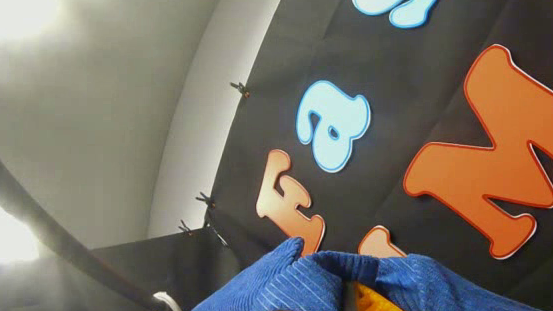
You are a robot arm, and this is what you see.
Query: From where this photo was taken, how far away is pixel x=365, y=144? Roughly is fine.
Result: 773 millimetres.
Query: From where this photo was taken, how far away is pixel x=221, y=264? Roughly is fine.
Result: 1223 millimetres.
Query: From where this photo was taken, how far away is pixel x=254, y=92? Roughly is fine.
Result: 1182 millimetres.
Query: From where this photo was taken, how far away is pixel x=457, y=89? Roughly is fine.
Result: 574 millimetres.
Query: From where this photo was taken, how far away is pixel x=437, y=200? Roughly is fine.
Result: 620 millimetres.
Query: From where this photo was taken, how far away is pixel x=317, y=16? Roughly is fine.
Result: 898 millimetres.
